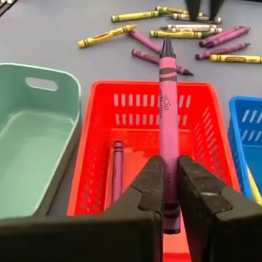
### Report the depth value at the yellow wax crayons seen at 178,34. I need it in inches. Return JSON.
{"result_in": 13.8}

### Of the purple wax crayon seen at 165,124 and the red tray seen at 83,152, is the latter farther from the camera? Return JSON.
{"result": true}

### Which is the more faraway one, the spot at 127,60 or the spot at 87,170? Return JSON.
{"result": "spot at 127,60"}

### Find the real distance, not the image one, between the red tray seen at 83,152 and the purple wax crayon seen at 165,124. I need it in inches. Return JSON.
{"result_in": 3.5}

### Quick one: depth of the spot at 27,209? I need it in inches. Return JSON.
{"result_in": 8.1}

### Estimate depth: the spot at 23,81. I need it in inches. Return JSON.
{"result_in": 9.5}

### I want to know how far the spot at 26,100 is from the camera. I need it in inches. Return JSON.
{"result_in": 10.1}

